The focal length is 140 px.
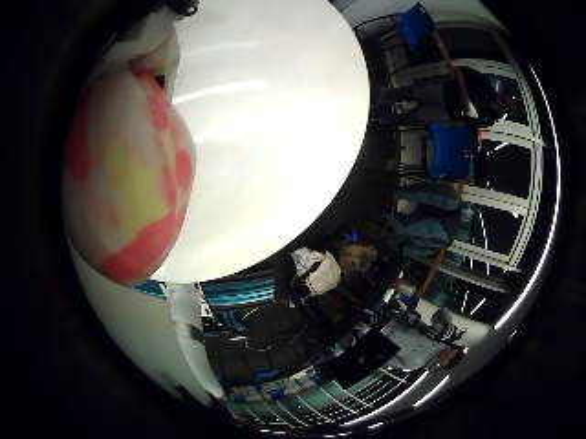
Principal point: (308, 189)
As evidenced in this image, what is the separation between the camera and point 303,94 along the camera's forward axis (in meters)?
0.28

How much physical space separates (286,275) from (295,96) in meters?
1.44

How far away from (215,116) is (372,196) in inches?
74.12

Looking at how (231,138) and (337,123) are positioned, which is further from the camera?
(337,123)

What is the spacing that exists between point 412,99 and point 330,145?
57.00 inches

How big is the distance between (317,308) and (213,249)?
1359 millimetres

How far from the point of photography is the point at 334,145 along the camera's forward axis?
346mm

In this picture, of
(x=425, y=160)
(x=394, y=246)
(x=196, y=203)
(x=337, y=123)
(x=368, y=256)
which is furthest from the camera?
(x=425, y=160)

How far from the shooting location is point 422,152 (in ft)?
6.56

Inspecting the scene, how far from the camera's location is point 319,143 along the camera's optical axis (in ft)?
1.05

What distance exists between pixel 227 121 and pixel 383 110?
2091mm

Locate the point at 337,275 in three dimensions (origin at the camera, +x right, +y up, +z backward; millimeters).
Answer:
(239, -834, -1122)

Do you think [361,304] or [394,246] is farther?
[394,246]

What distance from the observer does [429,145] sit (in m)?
0.97

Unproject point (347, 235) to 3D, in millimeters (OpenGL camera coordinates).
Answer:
(318, -447, -1187)

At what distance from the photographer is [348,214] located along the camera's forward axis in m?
1.54

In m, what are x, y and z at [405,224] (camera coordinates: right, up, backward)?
(0.819, -0.332, -1.026)

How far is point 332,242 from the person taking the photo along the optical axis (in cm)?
123.6

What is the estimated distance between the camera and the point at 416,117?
3.526 feet

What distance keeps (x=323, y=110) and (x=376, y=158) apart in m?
1.64

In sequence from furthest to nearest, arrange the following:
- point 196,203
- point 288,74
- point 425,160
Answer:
point 425,160, point 288,74, point 196,203

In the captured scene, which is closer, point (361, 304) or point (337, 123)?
point (337, 123)

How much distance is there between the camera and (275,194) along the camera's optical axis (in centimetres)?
28.4
